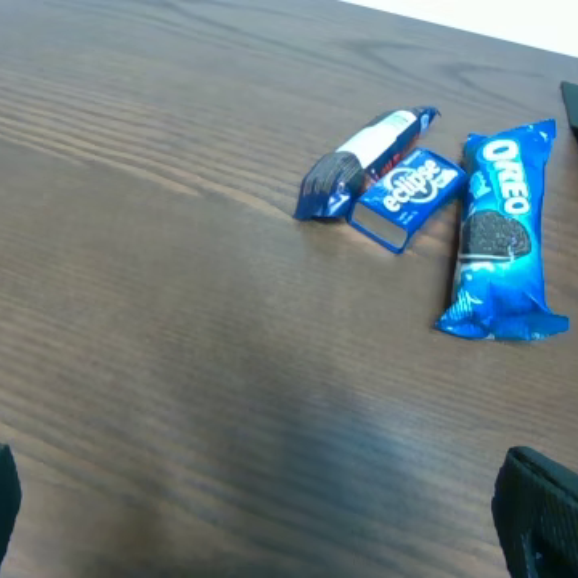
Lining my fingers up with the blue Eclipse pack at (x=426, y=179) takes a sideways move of 0.106 m right.
